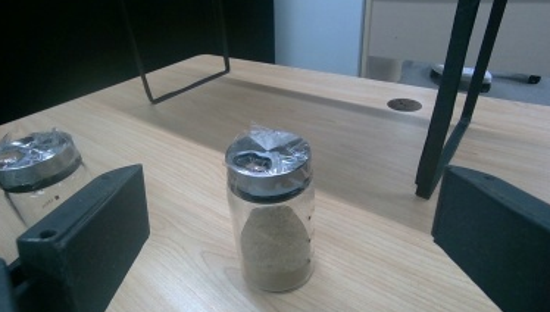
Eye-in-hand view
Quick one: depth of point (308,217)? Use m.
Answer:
About 0.247 meters.
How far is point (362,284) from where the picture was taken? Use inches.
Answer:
It's 10.8 inches away.
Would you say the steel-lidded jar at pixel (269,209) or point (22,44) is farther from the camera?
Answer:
I think point (22,44).
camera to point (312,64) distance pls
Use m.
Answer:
The depth is 1.985 meters.
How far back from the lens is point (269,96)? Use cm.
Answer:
65.5 centimeters or so.
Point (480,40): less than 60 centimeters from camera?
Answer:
no
